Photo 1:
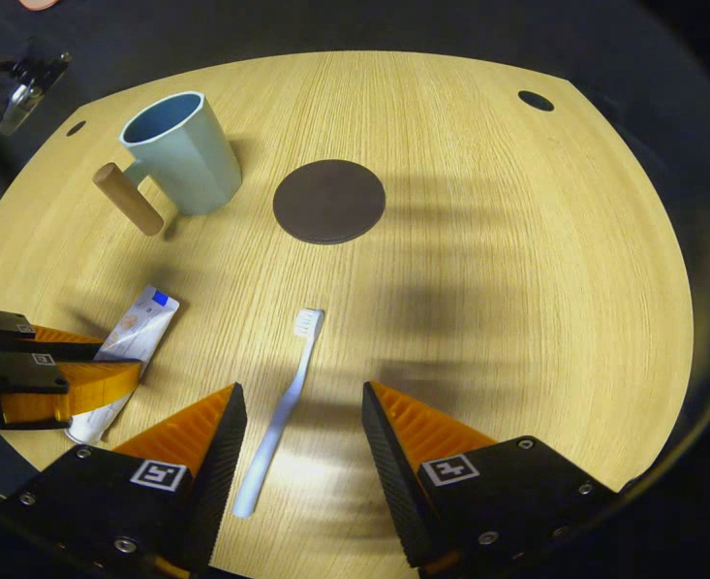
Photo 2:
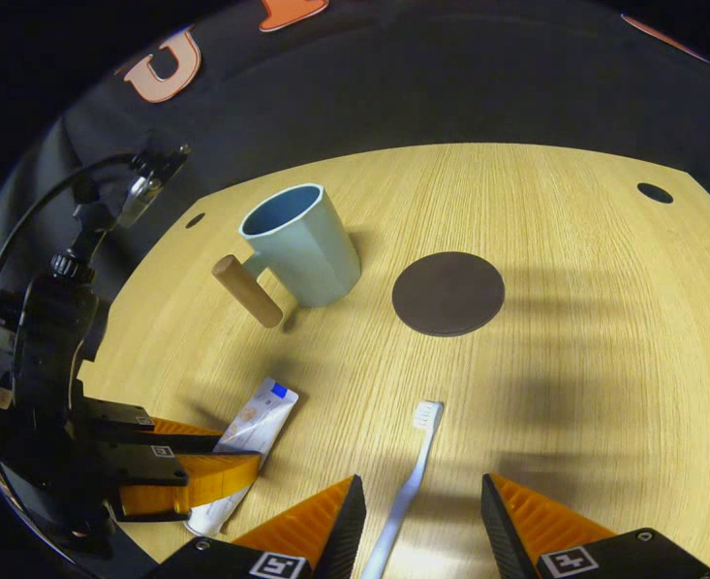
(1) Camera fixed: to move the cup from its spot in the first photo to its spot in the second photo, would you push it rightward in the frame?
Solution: yes
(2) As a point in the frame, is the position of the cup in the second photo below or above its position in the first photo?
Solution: below
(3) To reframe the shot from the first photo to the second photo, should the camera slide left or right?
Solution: left
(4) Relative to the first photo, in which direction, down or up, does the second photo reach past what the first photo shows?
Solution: up
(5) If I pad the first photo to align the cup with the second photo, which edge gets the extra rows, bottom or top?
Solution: top
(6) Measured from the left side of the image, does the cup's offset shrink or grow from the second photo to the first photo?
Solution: shrink
